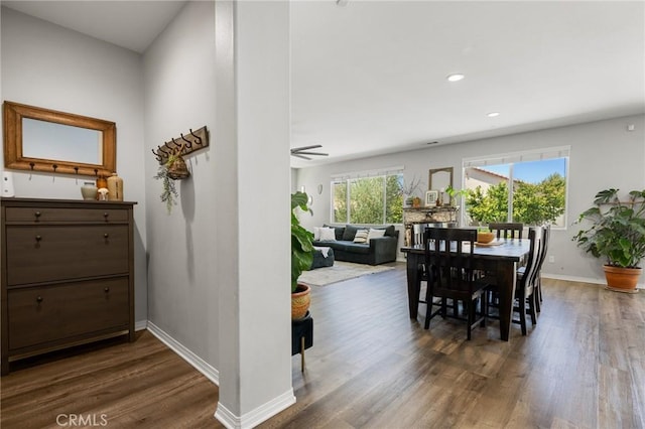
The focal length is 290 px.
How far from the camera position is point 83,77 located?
8.13 feet

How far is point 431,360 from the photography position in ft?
7.20

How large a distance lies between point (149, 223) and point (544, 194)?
617 centimetres

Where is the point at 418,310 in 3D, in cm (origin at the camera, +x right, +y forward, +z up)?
(110, 333, -110)

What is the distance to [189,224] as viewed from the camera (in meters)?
2.12

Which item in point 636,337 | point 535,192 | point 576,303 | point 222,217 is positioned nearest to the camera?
point 222,217

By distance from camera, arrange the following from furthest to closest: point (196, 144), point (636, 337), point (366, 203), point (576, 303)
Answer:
point (366, 203), point (576, 303), point (636, 337), point (196, 144)

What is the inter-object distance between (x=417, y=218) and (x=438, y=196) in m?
0.66

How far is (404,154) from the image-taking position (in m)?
7.05

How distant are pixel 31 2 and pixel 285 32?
6.69ft

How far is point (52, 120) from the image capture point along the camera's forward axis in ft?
7.71

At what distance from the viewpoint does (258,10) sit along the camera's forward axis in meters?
1.47

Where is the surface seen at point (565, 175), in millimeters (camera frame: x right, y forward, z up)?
(4176, 5004, 666)

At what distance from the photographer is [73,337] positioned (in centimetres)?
217

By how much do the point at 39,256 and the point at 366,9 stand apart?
116 inches

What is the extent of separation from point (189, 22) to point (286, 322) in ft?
7.12

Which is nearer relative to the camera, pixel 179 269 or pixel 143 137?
pixel 179 269

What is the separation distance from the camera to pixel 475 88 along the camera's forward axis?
11.4 ft

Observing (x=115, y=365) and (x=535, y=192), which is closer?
(x=115, y=365)

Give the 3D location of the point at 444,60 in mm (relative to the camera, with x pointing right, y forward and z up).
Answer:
(1209, 2879, 1517)

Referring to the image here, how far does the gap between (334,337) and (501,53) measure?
120 inches

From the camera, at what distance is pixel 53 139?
2.36 meters

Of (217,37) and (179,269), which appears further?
(179,269)
